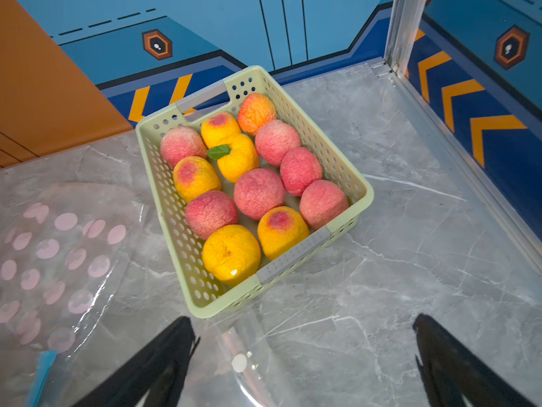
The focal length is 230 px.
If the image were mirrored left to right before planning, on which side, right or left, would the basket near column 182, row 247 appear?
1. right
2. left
1

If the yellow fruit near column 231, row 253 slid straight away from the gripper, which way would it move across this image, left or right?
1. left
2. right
1

